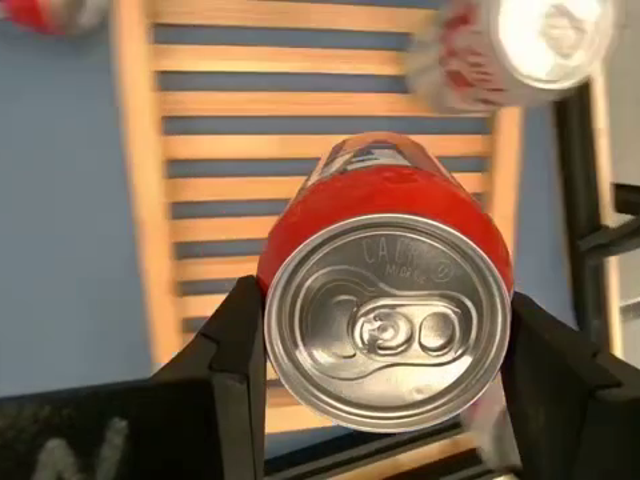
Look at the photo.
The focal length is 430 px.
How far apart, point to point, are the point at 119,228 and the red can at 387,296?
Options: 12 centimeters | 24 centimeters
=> 24 centimeters
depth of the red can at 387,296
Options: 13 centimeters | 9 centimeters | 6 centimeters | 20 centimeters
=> 9 centimeters
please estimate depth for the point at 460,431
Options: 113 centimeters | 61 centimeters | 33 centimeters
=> 33 centimeters
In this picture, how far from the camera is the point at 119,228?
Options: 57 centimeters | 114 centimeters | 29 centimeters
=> 29 centimeters
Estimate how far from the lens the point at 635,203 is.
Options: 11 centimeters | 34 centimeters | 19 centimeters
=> 34 centimeters
